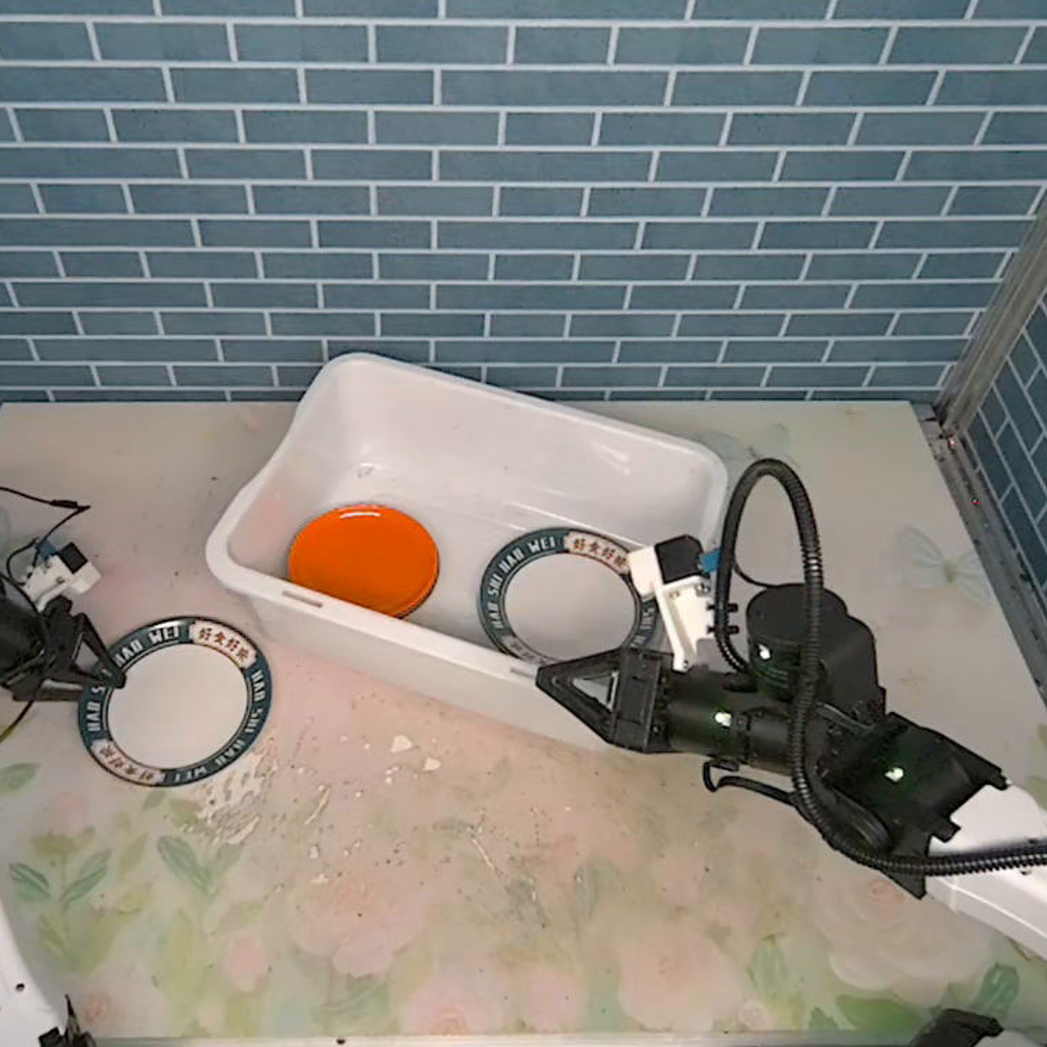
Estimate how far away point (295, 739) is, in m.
0.963
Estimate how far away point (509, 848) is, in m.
0.899
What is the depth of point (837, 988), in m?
0.828
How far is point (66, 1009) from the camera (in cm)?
68.9
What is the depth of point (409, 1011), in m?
0.813
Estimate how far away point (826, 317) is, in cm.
117.2
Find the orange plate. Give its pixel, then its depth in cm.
(380, 557), 106.3 cm
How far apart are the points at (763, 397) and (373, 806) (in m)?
0.698
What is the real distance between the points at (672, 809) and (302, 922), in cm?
33.7
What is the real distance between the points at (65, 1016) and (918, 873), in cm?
53.3
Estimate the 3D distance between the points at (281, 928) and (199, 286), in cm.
67.2
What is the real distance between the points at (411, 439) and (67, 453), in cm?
39.8
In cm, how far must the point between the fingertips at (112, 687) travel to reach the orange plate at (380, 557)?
29.0
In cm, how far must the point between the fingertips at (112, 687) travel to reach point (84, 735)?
5.3
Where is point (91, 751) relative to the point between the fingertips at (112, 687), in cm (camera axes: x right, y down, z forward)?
-0.7, 5.1, -4.1
